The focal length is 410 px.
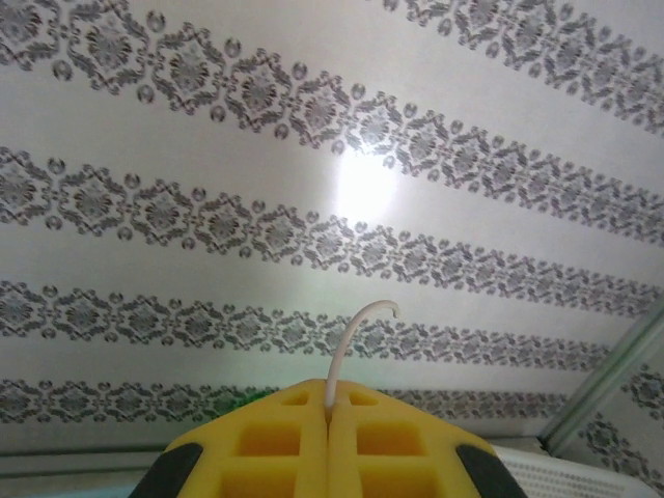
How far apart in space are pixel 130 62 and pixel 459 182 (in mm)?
349

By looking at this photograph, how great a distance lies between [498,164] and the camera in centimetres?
46.9

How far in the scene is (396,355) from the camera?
1.969 ft

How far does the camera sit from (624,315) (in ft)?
2.310

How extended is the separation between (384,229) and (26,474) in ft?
1.683

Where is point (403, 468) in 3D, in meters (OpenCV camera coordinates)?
(0.012, 0.033, 0.062)

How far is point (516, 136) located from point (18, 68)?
471mm

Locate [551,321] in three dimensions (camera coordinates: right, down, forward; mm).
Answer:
(368, 112, 658)

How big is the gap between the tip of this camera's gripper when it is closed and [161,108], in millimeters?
326

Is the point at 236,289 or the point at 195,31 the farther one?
the point at 236,289

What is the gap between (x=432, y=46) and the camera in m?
0.379

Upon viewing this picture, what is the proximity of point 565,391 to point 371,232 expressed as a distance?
1.994 feet

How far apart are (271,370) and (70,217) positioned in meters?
0.305

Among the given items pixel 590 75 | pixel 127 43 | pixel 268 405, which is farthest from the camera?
pixel 590 75

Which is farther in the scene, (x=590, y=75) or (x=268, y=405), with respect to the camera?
(x=590, y=75)

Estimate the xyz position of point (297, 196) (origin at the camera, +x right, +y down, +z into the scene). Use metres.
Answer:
(-0.029, -0.058, 0.423)

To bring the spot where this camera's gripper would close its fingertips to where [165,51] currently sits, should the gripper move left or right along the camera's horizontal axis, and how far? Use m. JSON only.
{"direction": "left", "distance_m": 0.128}

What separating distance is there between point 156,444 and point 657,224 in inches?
31.01

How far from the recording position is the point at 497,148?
45.8 centimetres

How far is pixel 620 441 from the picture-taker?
0.743 meters

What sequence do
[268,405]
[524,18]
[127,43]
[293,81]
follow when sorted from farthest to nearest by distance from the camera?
[524,18] > [293,81] > [127,43] > [268,405]

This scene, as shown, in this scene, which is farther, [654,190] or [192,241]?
[654,190]

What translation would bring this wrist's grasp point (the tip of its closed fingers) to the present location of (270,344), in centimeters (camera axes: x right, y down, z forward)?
(-7.1, 8.4, 42.7)

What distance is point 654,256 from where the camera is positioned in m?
0.638

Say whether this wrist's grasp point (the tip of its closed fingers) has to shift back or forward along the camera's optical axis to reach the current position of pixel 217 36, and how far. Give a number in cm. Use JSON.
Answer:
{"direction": "forward", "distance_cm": 23.4}

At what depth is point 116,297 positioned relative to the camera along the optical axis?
1.395 ft

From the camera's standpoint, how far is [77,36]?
0.302m
